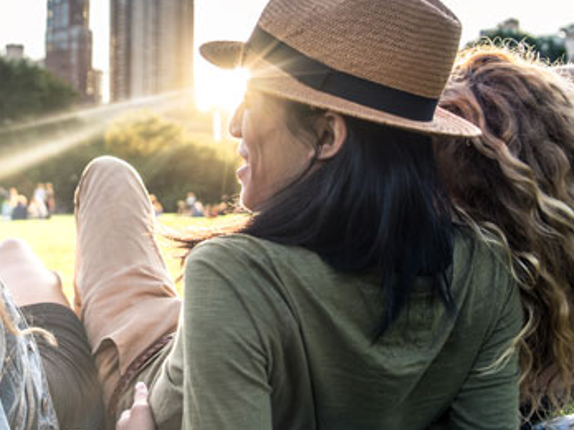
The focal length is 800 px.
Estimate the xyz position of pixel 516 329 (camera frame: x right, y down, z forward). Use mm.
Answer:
(592, 298, 2319)

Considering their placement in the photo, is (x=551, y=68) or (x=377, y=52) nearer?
(x=377, y=52)

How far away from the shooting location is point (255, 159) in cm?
217

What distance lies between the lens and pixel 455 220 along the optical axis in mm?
2239

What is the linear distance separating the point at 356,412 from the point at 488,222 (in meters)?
0.65

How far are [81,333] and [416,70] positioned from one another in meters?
1.77

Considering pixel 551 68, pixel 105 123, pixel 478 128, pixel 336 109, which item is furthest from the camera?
pixel 105 123

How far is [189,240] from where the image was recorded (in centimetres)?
257

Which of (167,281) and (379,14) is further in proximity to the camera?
(167,281)

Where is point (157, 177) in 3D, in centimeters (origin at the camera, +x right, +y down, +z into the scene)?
(-840, -242, 5174)

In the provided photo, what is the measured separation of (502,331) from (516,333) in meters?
0.05

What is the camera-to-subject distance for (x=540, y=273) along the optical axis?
2409 millimetres

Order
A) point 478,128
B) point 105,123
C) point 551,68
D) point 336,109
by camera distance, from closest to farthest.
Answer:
point 336,109 → point 478,128 → point 551,68 → point 105,123

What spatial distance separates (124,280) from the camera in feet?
10.5

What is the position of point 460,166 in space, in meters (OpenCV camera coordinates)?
(0.49, -0.15, 2.45)

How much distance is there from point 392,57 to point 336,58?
128mm

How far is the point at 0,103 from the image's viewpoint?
5059 cm

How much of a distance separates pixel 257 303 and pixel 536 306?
1009mm

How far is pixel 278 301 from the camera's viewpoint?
1912 mm

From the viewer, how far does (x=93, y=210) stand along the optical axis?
3362 millimetres

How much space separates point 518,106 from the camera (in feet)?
8.36

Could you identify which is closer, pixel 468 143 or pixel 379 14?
pixel 379 14

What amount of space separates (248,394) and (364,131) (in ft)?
2.21
